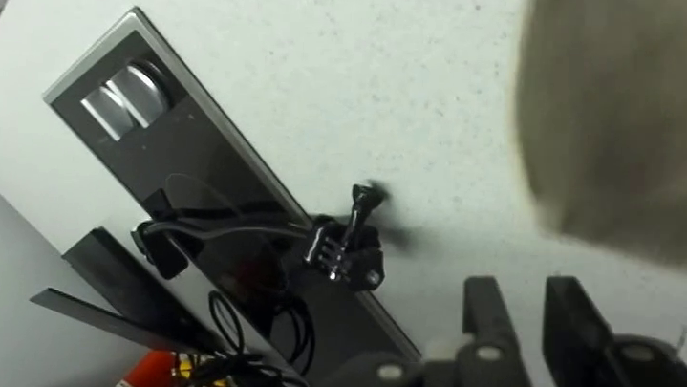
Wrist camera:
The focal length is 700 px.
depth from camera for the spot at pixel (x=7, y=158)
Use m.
~1.050 m

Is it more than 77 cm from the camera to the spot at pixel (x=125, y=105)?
No

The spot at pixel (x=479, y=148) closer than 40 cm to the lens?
Yes

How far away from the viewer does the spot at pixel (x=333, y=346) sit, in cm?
~67.8 cm

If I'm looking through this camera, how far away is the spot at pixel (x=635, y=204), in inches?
~11.0 in

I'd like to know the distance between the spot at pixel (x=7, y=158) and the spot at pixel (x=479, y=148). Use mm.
~908 mm

